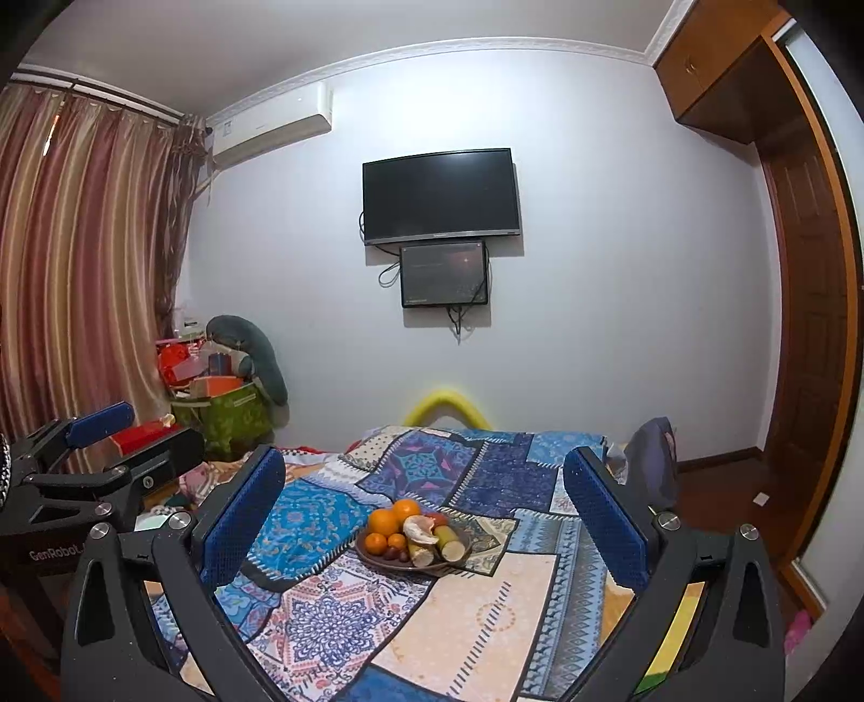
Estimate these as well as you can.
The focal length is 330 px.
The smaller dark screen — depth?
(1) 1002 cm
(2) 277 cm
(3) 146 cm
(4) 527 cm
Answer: 3
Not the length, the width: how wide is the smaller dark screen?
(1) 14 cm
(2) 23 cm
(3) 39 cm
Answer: 3
